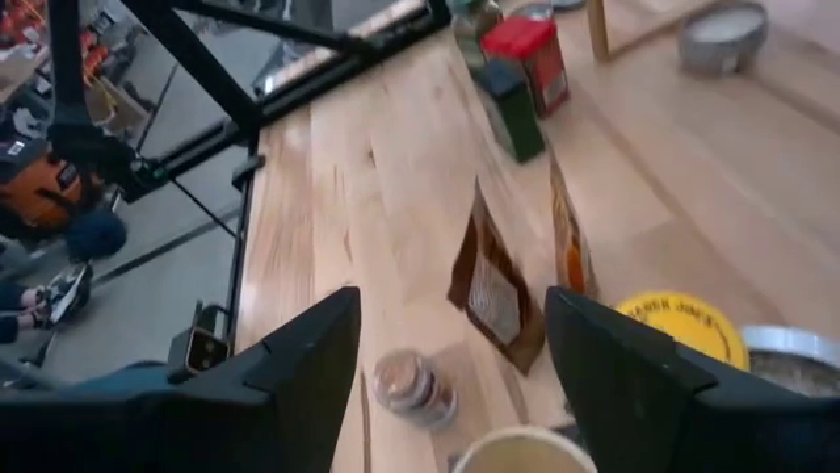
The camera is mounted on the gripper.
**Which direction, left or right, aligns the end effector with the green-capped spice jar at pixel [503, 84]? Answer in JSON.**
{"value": "right"}

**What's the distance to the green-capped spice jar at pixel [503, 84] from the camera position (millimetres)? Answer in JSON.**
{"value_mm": 353}

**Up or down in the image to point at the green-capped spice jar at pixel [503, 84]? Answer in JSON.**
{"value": "up"}

